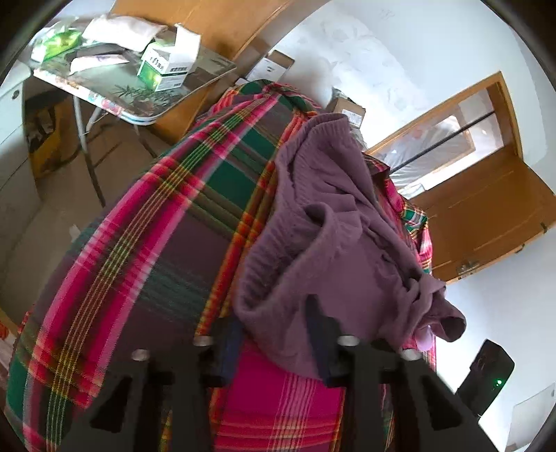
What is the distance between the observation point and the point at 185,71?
302mm

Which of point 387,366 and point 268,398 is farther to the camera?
point 268,398

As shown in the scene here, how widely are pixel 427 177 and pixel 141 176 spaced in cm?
223.6

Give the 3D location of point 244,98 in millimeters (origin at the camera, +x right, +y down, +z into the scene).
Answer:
(-50, -230, 279)

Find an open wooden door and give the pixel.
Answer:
[486,209]

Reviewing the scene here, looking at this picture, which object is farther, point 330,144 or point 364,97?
point 364,97

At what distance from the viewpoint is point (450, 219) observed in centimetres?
128.1

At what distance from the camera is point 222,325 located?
3.62 inches

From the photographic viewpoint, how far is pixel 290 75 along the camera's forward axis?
1019mm

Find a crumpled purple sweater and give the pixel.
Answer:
(333, 223)

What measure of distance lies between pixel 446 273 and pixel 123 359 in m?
1.605

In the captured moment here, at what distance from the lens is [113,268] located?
0.277 feet

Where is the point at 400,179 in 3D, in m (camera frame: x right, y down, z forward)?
(1.186, -0.618, 1.717)

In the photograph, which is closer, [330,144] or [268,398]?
[268,398]

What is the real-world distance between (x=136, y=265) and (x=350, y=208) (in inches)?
8.78

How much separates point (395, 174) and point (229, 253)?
6.689 ft

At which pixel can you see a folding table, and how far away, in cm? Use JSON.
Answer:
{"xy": [146, 115], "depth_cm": 26.7}

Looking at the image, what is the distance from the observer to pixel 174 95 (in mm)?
326

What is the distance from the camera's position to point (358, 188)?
0.844 ft

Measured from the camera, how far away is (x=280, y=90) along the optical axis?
0.329 meters
